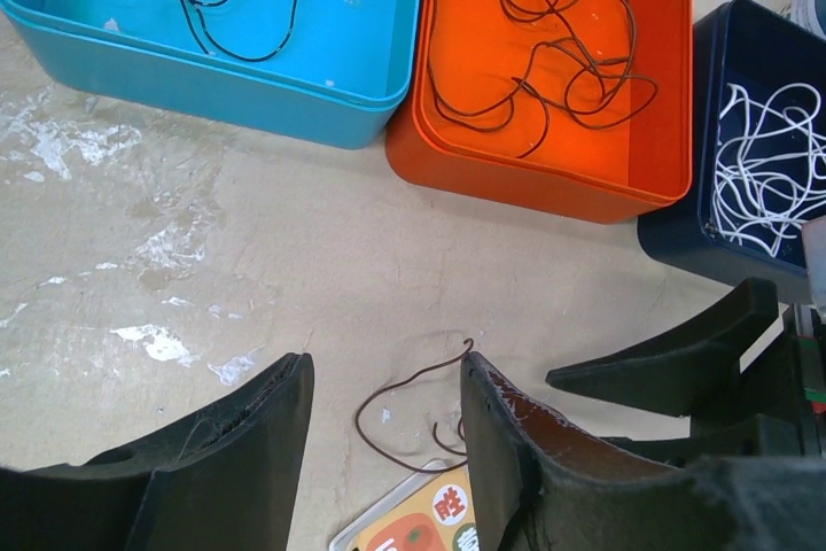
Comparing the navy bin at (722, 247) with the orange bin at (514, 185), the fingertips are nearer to the orange bin.
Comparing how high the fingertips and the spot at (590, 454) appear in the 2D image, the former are higher.
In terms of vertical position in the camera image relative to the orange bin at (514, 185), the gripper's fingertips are further down.
